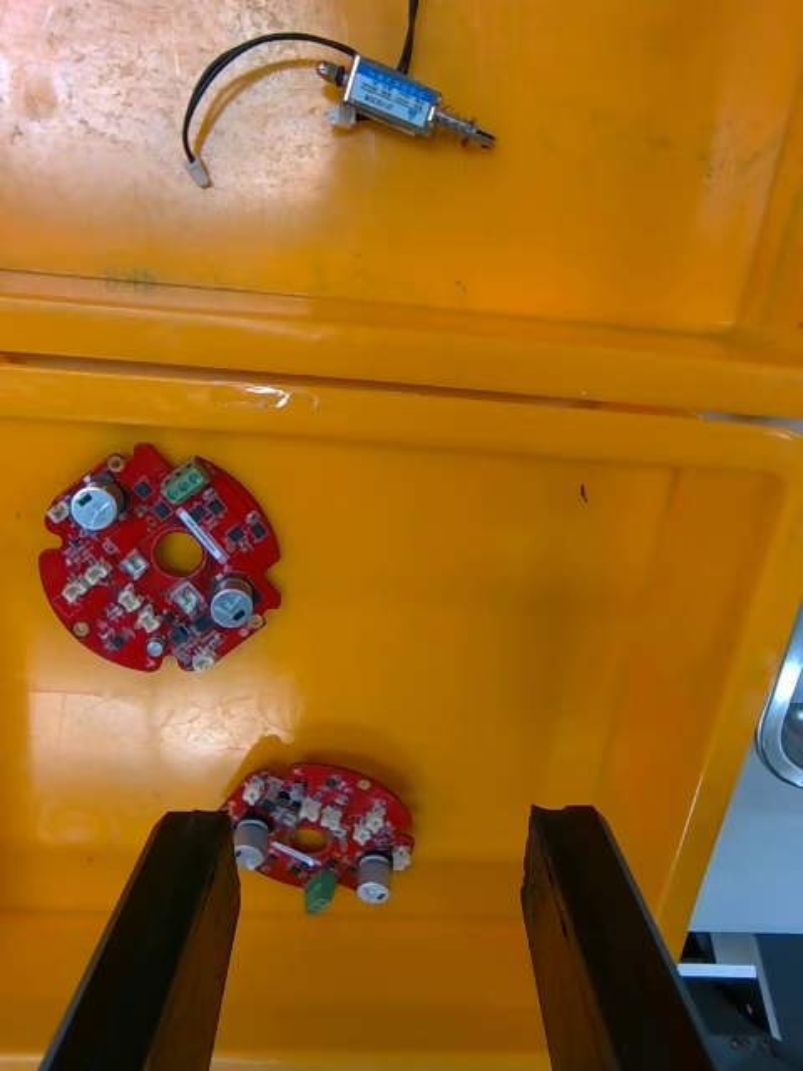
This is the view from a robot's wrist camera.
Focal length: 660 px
Is it false that the round red circuit board @ column 116, row 593 is smaller than the silver cylindrical component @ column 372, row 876 in real life? yes
For a product photo, which of the round red circuit board @ column 116, row 593 or the silver cylindrical component would need the bigger light tent? the round red circuit board
